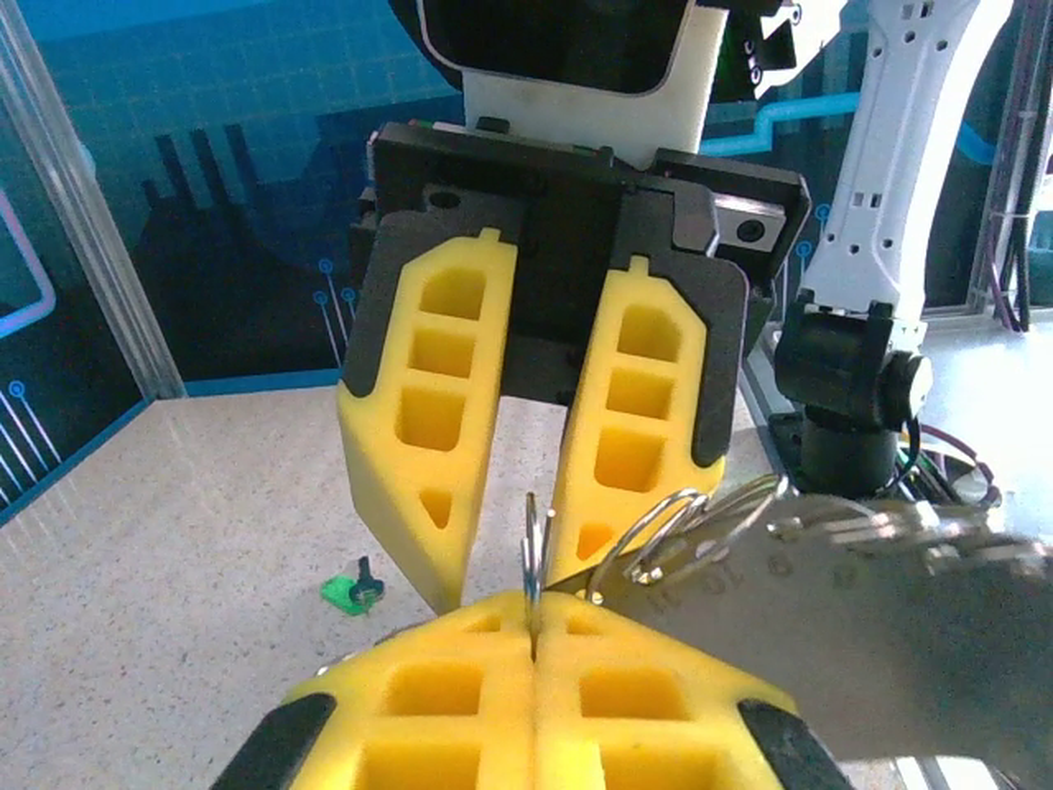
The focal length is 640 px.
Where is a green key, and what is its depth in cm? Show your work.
Pixel: (349, 588)
Edge pixels: (334, 605), (374, 577)
Apparent size = √((374 − 334)² + (605 − 577)²) = 49 px
Physical size ≈ 3.3 cm
Depth = focal length × physical size ÷ apparent size = 640 × 3.3 ÷ 49 = 43.1 cm
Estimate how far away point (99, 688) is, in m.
0.411
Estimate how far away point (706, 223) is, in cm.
12.3
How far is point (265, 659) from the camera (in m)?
0.414
